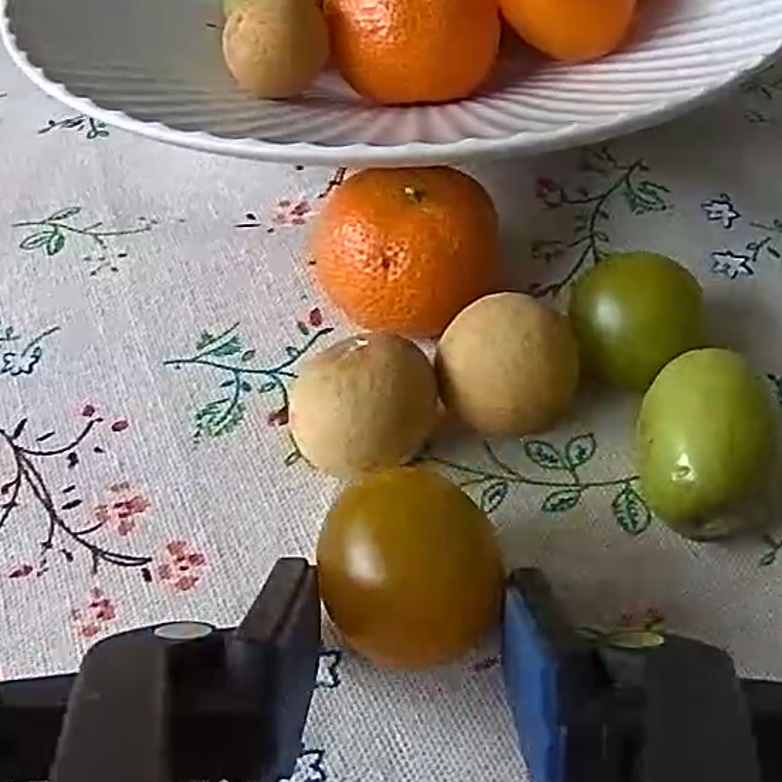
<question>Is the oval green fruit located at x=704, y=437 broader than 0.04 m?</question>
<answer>Nope</answer>
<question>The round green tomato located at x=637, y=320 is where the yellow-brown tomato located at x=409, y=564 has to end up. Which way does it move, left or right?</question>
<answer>Right</answer>
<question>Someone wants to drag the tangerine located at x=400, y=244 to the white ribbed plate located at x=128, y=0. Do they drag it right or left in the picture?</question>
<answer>Left</answer>
